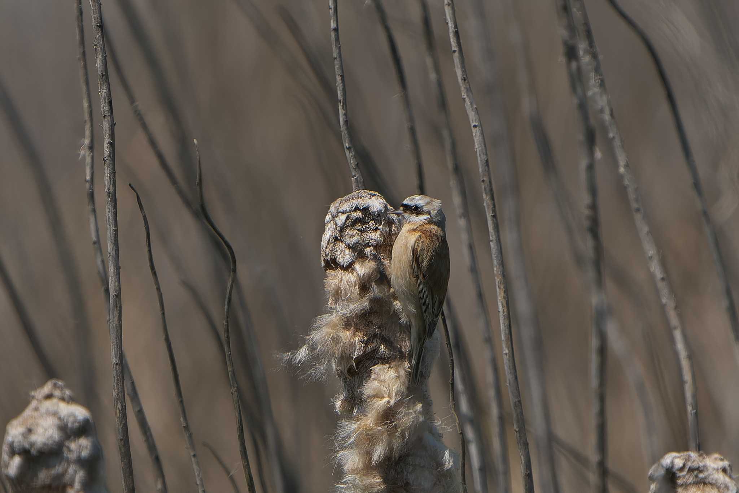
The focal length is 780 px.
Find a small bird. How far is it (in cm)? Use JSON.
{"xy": [421, 271], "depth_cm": 41.0}
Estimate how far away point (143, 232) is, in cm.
60.8
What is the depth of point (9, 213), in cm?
59.1
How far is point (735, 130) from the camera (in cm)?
48.2
